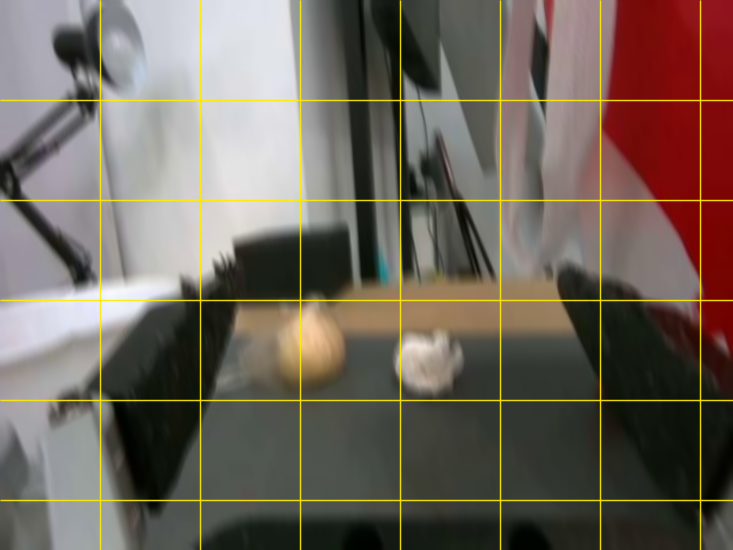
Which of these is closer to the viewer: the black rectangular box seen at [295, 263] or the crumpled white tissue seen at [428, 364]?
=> I'd say the crumpled white tissue.
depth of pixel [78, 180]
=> 0.902 m from the camera.
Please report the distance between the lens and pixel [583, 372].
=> I'd say 0.353 m.
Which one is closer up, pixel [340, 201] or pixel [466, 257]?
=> It looks like pixel [340, 201] is nearer.
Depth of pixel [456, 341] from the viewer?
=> 0.443 m or so.
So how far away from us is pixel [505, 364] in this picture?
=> 0.381 m.
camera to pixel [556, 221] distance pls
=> It's about 0.162 m away.
